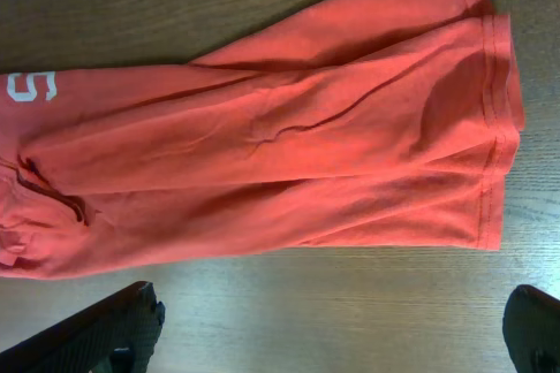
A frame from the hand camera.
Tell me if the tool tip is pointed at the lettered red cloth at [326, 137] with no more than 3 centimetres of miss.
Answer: yep
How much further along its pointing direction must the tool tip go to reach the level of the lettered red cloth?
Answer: 16.4 centimetres
